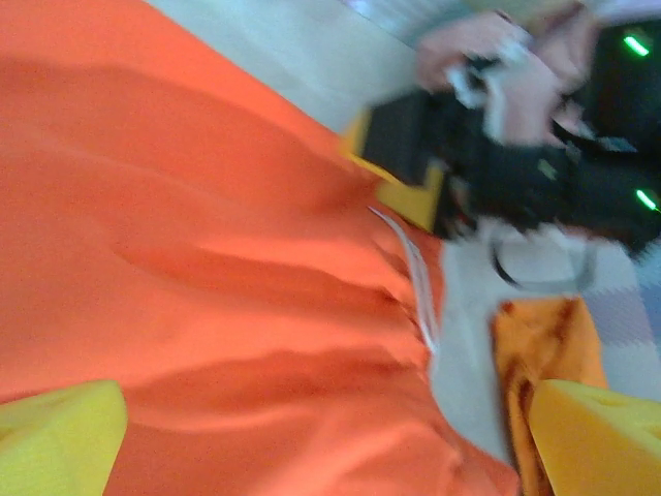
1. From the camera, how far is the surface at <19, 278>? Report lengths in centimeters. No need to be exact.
~19 cm
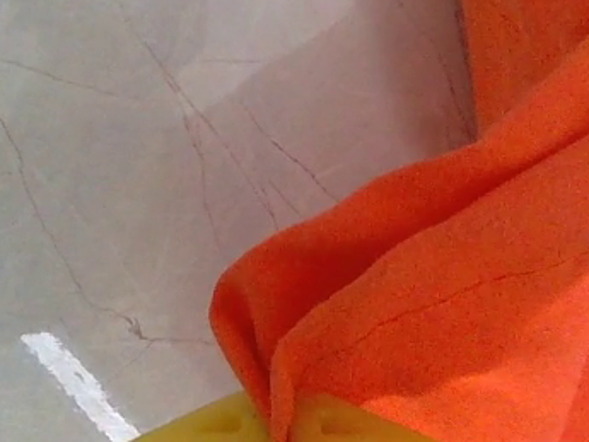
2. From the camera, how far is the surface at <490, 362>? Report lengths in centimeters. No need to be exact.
~11 cm
